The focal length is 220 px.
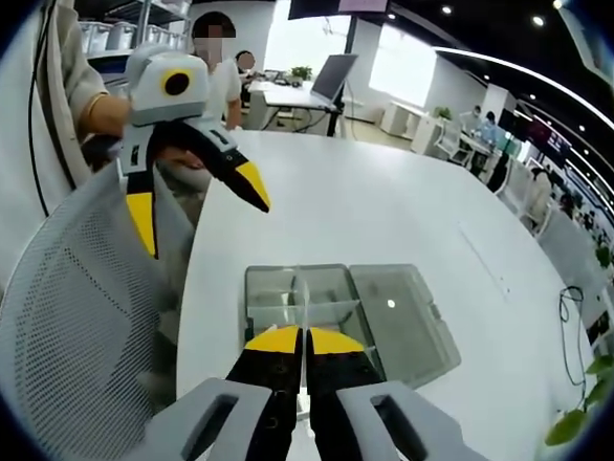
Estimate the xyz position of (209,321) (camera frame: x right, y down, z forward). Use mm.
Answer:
(-110, 102, 217)

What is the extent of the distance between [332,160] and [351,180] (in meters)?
0.113

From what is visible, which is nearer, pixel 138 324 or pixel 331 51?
pixel 138 324

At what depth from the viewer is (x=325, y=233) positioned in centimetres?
36.3

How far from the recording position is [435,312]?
0.239 m

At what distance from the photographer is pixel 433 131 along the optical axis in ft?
9.611

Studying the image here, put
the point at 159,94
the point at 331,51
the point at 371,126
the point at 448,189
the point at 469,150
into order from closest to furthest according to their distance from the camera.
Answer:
the point at 159,94 → the point at 448,189 → the point at 469,150 → the point at 331,51 → the point at 371,126

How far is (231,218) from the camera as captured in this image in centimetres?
35.2

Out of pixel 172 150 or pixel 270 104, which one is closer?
pixel 172 150

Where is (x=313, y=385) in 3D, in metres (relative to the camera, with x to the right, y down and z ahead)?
(0.002, 0.051, 0.061)

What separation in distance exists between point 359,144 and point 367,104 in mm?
4408

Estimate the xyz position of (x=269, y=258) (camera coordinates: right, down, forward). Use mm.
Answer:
(-52, 39, 304)

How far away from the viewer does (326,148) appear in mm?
669

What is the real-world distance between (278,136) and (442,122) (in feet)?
11.373

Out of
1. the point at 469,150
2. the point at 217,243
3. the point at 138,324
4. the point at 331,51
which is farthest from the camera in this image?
the point at 331,51

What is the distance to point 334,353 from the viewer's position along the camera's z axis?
7.9 centimetres

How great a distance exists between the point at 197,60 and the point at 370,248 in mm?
346

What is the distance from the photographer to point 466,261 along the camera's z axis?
0.371 m

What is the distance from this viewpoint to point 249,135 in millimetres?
664

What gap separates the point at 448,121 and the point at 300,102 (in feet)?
10.815

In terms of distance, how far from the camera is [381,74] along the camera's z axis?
381.7 centimetres

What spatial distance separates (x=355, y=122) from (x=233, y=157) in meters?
4.932
